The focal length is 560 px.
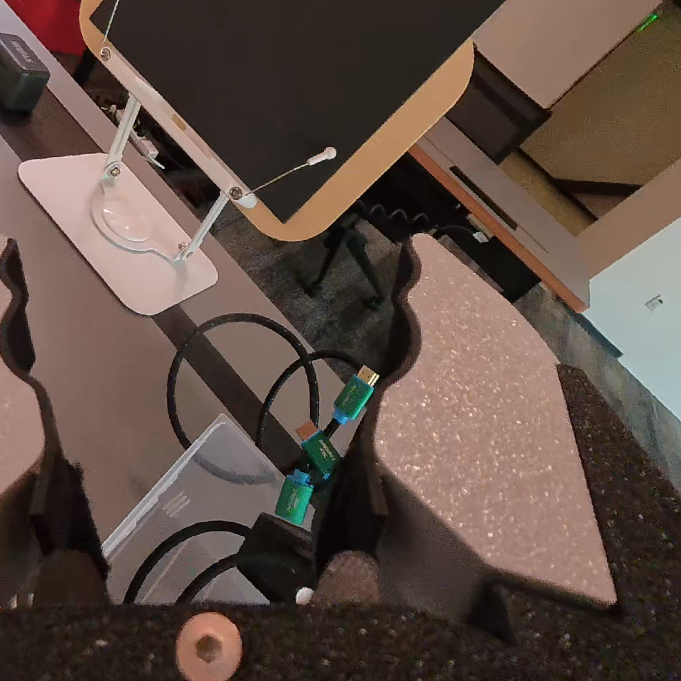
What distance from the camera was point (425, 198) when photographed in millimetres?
1738

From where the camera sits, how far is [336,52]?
454mm

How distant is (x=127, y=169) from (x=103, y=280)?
21.1cm

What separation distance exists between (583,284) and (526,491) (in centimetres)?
185.1

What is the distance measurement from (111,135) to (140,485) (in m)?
0.489

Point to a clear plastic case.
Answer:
[202,485]

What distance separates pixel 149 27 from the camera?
464mm

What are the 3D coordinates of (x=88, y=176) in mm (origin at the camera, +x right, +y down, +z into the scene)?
(-299, -195, 588)

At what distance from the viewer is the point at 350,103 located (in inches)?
18.18

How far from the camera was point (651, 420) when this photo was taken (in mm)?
4257

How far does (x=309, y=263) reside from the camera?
2416mm

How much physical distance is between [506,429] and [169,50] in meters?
0.508

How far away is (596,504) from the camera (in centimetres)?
7.9

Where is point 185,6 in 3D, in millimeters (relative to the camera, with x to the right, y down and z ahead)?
(-144, -310, 457)

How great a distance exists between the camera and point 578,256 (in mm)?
2070

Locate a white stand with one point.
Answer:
(123, 234)
